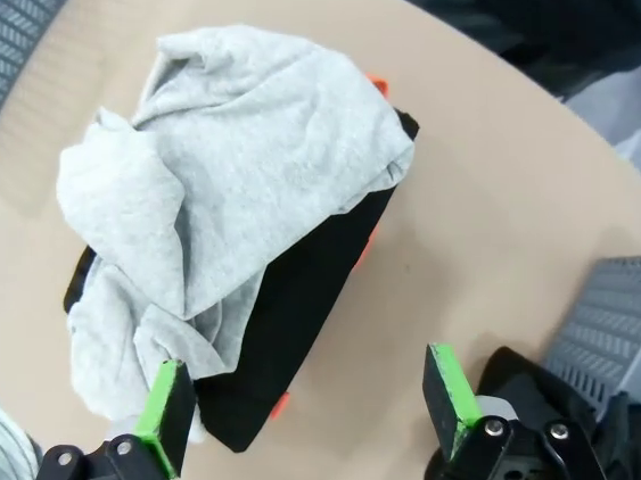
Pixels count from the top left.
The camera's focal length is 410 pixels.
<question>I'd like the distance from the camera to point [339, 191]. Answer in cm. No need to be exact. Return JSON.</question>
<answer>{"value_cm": 22}</answer>
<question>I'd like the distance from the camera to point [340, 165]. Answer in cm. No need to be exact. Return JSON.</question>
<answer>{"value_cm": 22}</answer>
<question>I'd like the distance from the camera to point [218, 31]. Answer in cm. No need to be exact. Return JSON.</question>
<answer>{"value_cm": 22}</answer>
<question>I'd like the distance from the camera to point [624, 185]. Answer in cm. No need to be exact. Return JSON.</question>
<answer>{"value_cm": 32}</answer>
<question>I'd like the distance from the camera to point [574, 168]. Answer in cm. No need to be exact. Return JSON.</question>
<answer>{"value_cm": 32}</answer>
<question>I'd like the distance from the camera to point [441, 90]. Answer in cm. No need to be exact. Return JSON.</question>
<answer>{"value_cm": 33}</answer>
